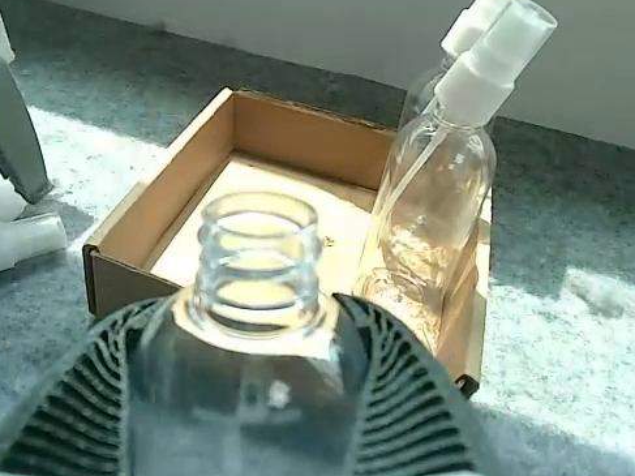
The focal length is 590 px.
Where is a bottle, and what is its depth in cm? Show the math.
Pixel: (248, 364)
Edge pixels: (136, 350), (363, 350)
Size in pixels = 363 - 136 = 227 px
True size ~ 4.0 cm
Distance from the camera = focal length * true size / size in pixels = 590 * 4.0 / 227 = 10.4 cm
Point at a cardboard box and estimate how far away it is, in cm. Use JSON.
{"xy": [253, 141], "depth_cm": 35.1}
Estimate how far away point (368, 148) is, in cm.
33.2
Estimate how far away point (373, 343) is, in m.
0.104
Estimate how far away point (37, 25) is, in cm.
46.4
